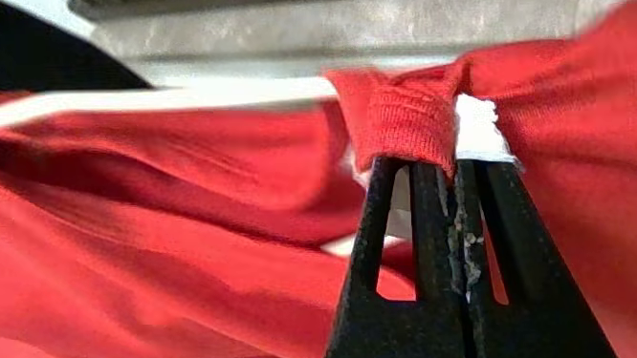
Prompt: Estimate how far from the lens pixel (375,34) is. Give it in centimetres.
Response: Approx. 97.7 centimetres

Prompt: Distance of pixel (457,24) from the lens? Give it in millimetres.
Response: Approx. 866 millimetres

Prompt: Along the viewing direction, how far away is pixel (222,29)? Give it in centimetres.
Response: Approx. 126.8 centimetres

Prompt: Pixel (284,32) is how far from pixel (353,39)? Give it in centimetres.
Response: Approx. 17.7 centimetres

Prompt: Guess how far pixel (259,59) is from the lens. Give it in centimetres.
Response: Approx. 120.0 centimetres

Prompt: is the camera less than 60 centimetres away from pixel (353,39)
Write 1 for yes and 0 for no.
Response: 0

